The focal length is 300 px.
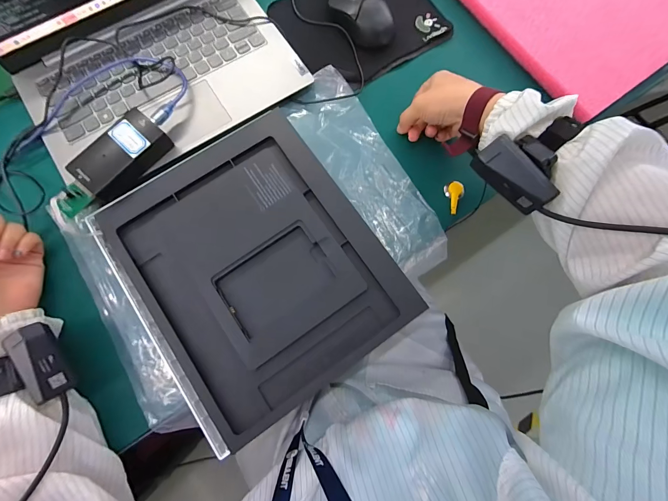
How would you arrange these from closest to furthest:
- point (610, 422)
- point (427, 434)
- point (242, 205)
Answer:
point (610, 422) < point (427, 434) < point (242, 205)

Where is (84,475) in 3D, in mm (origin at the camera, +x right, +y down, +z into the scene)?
(-237, 214, 289)

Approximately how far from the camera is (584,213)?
0.820ft

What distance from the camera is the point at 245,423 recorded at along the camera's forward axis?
0.305 m

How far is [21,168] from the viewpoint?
0.372m

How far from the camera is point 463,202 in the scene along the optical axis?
39.4cm

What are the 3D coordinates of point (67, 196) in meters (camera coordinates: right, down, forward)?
(-0.298, -0.061, 0.340)

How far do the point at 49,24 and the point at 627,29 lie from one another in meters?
0.766

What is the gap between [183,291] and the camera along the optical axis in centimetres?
32.9

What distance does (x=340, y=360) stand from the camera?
324mm

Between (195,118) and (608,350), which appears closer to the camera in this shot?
(608,350)

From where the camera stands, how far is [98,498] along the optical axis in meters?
0.271

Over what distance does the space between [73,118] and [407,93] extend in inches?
16.63

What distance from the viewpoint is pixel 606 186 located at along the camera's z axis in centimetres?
23.8

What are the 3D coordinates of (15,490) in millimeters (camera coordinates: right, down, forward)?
(-267, 202, 255)

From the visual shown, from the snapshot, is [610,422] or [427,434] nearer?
[610,422]

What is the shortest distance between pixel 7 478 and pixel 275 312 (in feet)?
0.838

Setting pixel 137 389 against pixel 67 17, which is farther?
pixel 67 17

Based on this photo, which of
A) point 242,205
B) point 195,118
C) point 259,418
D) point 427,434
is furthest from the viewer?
point 195,118

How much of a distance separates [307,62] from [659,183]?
1.253 feet

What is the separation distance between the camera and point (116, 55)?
0.394 meters

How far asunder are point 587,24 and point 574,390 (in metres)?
0.503

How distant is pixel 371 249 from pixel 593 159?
20.3cm
